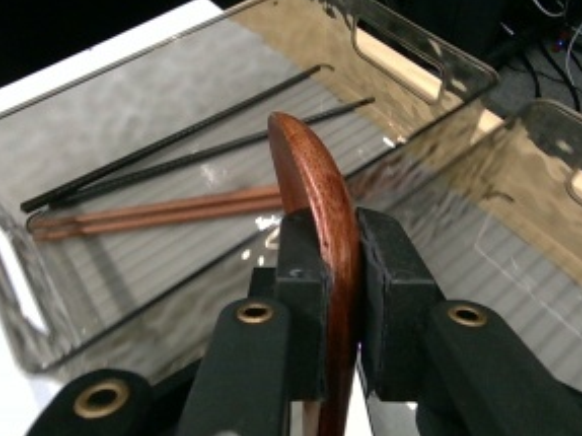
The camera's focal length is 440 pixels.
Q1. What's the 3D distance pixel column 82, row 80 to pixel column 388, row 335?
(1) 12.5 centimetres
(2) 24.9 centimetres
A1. 2

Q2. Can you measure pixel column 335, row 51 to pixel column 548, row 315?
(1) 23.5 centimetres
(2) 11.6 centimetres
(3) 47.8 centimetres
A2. 1

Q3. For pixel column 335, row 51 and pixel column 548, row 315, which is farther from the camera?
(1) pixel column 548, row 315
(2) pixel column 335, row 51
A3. 2

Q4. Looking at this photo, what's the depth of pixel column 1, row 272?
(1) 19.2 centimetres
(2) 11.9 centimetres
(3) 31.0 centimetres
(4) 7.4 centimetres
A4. 1

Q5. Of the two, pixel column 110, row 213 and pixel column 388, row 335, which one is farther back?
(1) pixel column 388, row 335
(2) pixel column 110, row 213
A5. 2

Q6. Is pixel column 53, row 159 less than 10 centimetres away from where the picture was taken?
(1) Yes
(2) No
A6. 2

